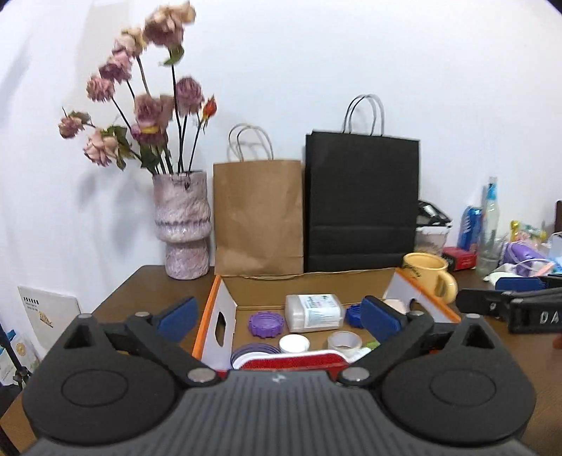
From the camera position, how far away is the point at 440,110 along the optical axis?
0.593m

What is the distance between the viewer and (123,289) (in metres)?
0.498

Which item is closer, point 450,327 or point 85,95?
point 450,327

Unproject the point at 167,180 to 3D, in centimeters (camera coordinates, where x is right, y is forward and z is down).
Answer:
(-23.4, 50.0, -9.8)

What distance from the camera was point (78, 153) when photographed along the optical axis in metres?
0.591

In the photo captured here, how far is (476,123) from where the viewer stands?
0.599 metres

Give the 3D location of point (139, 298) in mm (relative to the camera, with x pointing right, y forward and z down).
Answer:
(-288, 469, 143)

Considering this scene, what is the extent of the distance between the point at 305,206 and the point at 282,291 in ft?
0.707

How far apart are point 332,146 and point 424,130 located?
0.318 metres

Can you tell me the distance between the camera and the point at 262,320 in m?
0.385

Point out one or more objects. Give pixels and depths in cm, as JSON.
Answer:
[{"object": "white jar", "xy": [313, 312], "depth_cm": 37.3}, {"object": "brown paper bag", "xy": [258, 217], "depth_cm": 58.3}, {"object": "black bag", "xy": [362, 203], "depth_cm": 53.9}, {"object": "red lint brush", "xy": [291, 361], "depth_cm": 25.3}, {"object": "tape roll", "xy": [344, 340], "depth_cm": 33.0}, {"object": "purple lid", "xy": [266, 323], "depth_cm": 37.5}]

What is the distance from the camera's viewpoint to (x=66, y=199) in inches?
24.46

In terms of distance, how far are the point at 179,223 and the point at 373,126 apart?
0.520m

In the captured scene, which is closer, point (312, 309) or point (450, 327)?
point (450, 327)

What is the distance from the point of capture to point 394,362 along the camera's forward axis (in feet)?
0.208

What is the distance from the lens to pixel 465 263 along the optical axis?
23.23 inches

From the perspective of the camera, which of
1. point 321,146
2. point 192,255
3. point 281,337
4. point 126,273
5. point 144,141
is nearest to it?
point 281,337

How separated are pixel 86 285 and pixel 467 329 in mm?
960
